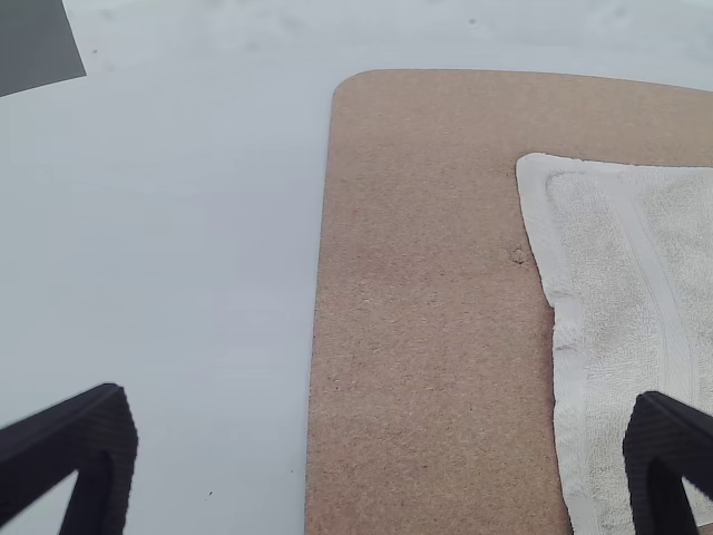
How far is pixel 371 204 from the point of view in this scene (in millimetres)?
391

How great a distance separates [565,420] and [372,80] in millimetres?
300

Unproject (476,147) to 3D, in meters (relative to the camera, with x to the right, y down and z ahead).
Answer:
(0.064, -0.092, 0.419)

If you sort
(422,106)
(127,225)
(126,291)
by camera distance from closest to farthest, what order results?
(126,291), (127,225), (422,106)

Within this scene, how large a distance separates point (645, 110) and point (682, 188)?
0.288 feet

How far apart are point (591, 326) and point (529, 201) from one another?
0.097 meters

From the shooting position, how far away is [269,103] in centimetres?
45.6

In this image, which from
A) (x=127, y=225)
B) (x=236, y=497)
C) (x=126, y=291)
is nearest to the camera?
(x=236, y=497)

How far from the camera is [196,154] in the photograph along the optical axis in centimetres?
42.7

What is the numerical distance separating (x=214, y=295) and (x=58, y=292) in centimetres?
11.8

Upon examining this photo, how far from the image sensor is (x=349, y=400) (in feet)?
1.040

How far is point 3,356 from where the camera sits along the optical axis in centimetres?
33.4

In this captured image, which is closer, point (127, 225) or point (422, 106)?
point (127, 225)

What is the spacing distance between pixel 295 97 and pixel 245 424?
0.863ft

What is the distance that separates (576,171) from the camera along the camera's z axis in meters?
0.405

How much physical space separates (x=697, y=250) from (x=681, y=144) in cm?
10.8

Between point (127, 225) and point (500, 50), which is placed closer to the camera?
point (127, 225)

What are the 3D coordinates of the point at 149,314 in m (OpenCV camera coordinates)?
(-0.143, 0.022, 0.351)

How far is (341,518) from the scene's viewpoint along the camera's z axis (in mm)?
282

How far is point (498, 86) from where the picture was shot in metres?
0.460

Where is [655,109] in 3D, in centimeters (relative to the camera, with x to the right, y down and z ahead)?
(22.7, -14.1, 45.0)

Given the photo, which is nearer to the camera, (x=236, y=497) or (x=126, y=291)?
(x=236, y=497)

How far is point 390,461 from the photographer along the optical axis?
0.298 m
